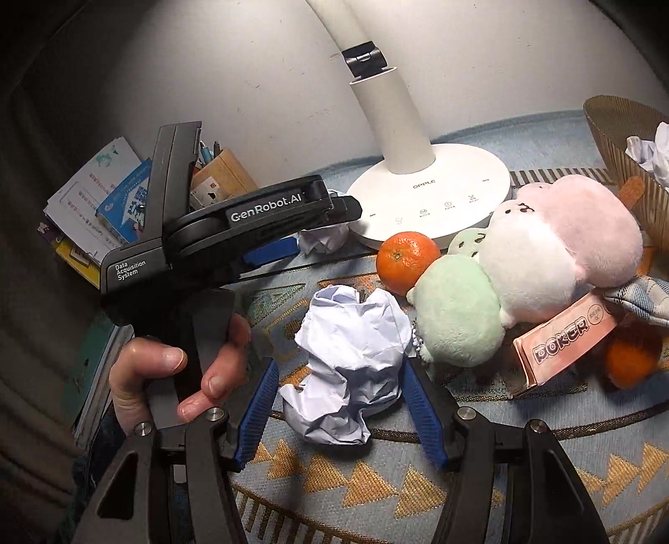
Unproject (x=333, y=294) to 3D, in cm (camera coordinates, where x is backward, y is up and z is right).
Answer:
(-12.2, 0.1, -0.2)

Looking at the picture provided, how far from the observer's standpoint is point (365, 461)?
11.3 centimetres

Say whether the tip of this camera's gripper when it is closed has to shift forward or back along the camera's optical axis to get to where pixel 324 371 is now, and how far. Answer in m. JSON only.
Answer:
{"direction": "back", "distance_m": 0.021}

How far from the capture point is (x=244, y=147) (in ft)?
1.036

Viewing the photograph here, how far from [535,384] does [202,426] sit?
0.114 metres

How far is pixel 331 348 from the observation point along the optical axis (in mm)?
108

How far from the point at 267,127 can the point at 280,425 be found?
0.345m

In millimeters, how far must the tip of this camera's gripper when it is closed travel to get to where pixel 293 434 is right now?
57

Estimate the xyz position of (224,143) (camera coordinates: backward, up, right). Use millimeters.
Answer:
(-312, 232, -171)

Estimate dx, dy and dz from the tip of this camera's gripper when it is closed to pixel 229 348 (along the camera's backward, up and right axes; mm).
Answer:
(-4, 8, -62)

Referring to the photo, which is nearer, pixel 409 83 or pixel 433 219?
pixel 433 219

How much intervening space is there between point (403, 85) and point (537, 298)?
0.200m

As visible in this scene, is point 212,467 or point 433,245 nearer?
point 212,467

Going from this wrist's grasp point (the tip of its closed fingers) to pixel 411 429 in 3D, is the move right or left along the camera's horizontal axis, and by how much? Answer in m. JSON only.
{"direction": "right", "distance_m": 0.036}

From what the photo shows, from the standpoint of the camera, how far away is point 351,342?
108mm

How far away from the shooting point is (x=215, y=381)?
118mm

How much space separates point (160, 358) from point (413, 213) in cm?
19.0

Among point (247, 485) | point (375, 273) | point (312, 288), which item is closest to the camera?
point (247, 485)

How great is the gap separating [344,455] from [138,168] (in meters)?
0.519

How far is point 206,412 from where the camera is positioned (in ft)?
0.249

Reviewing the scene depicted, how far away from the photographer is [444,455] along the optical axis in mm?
63

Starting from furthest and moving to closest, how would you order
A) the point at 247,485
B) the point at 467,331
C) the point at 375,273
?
the point at 375,273, the point at 247,485, the point at 467,331

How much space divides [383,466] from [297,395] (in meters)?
0.058

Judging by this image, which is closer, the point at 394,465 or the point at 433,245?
the point at 394,465

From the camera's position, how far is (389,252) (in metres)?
0.147

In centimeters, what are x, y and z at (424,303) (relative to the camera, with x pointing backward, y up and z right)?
(-10.9, -0.3, 3.8)

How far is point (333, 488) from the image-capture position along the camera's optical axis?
4.32 inches
